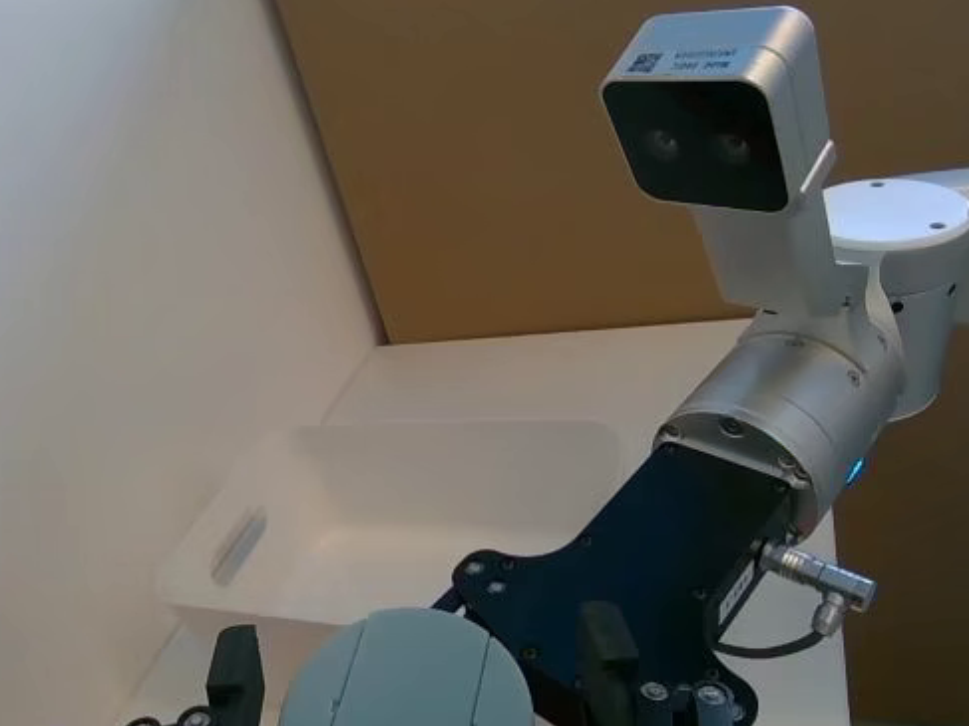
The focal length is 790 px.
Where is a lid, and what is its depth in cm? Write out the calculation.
Location: (408, 715)
Endpoints: (280, 723), (529, 699)
Size in pixels = √((529 − 280)² + (723 − 699)²) = 250 px
Actual size ≈ 5.1 cm
Distance = focal length × actual size ÷ size in pixels = 790 × 5.1 ÷ 250 = 16.1 cm
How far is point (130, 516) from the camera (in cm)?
62.6
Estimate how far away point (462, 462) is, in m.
0.61
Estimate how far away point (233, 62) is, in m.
0.76
